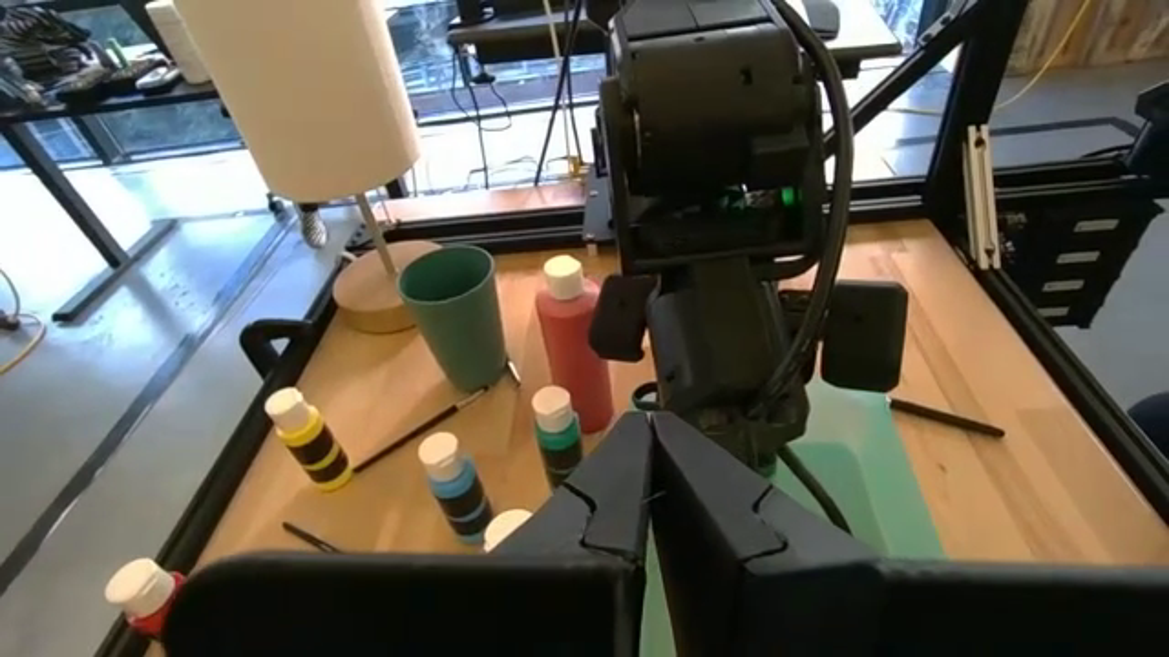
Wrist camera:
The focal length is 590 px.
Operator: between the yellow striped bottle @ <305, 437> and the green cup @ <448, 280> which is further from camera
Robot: green cup
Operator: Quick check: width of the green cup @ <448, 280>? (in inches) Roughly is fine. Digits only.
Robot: 3
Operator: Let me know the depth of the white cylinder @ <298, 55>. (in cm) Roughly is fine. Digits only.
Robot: 47
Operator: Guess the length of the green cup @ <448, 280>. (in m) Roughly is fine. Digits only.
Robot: 0.13
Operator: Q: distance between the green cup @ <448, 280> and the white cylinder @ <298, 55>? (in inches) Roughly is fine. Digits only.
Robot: 9
